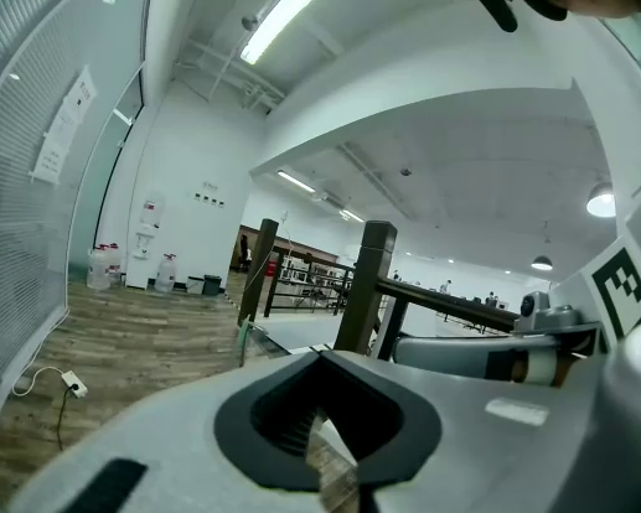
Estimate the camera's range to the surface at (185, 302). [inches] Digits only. 81.7
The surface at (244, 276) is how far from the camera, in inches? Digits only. 196.1
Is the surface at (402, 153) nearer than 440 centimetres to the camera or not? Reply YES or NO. YES.
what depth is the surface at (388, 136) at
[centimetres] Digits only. 299.0
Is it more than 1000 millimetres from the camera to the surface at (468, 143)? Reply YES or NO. YES.
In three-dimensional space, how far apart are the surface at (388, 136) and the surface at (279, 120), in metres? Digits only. 1.928
